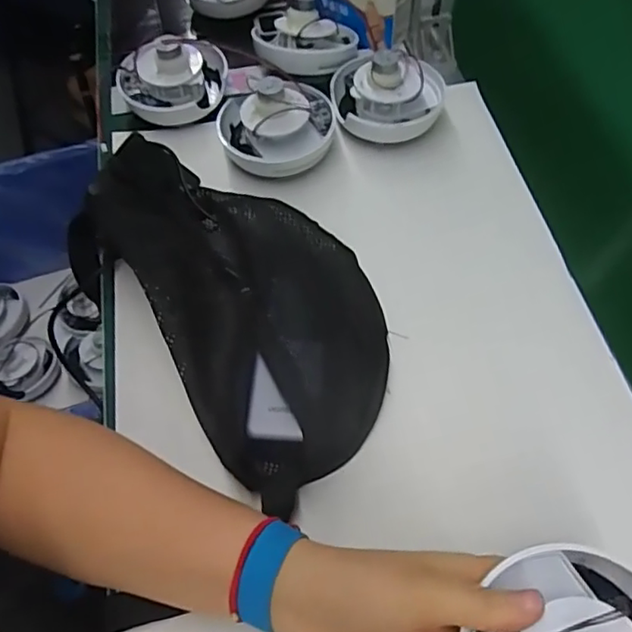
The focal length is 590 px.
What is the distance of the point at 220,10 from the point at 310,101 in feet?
0.649

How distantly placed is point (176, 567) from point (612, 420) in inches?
12.28

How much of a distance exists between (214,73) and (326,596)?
0.497 m

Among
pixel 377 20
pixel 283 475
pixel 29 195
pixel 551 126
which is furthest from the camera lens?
pixel 551 126

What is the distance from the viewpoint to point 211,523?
32.7cm

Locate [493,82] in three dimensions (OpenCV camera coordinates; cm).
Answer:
(29.4, -38.6, 98.5)

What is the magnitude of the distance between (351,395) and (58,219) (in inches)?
24.08

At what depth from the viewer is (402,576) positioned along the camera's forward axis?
289 mm

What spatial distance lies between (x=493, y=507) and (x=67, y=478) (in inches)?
11.30

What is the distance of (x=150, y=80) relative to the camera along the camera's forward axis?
22.11 inches

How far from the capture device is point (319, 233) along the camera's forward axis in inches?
18.80

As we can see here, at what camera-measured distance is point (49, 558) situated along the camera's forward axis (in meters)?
0.345

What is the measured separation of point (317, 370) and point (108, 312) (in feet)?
0.659

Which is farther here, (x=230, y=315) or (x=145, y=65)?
(x=145, y=65)

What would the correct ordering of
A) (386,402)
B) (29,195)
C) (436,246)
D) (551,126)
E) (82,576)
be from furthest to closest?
(551,126) → (29,195) → (436,246) → (386,402) → (82,576)

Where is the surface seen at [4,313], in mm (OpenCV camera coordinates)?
(-456, -4, 869)

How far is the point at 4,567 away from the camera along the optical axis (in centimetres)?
45.7

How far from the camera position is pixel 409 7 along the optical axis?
0.608 meters

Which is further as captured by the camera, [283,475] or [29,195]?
[29,195]

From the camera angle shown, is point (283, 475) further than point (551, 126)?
No

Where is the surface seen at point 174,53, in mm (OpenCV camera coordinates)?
(-130, -242, 547)

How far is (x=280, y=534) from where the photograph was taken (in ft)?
1.081

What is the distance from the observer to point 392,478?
43.2cm
